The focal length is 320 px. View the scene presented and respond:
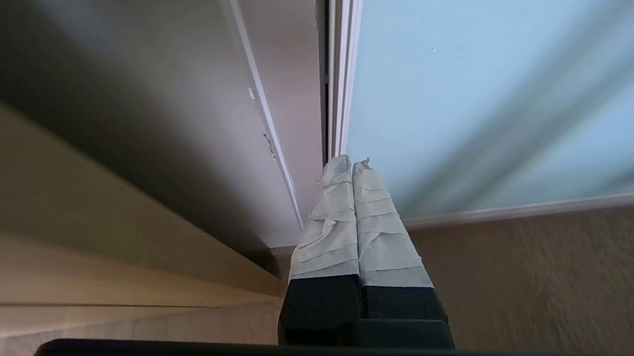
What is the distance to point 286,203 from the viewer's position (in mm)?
516

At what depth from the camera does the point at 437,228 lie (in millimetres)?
885

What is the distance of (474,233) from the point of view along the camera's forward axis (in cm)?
87.9

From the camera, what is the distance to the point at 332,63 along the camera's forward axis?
0.276 metres

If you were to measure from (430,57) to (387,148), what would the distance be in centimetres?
17.3

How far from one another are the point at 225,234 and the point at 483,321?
26.09 inches

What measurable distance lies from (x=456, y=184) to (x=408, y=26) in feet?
1.426

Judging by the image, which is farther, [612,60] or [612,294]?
[612,294]

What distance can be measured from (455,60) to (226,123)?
219mm

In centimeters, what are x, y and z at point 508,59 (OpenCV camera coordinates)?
(17.9, -11.6, 29.9)

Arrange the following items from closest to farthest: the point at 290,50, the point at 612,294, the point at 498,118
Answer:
the point at 290,50, the point at 498,118, the point at 612,294

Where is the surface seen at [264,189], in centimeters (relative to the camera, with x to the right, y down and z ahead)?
(-7.5, 1.0, 45.0)

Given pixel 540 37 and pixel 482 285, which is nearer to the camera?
pixel 540 37

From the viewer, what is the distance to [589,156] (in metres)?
0.562

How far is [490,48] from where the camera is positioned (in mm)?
282

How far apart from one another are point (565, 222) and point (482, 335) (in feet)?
1.327

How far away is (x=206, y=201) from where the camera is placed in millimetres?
469

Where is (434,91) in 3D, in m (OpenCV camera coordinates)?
(0.121, -0.095, 0.335)

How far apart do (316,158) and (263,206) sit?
0.506ft

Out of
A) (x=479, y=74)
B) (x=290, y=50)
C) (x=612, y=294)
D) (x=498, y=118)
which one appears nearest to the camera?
(x=290, y=50)

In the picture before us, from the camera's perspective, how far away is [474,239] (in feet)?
2.864

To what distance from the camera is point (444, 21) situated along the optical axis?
25.0cm

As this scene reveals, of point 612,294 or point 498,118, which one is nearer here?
point 498,118
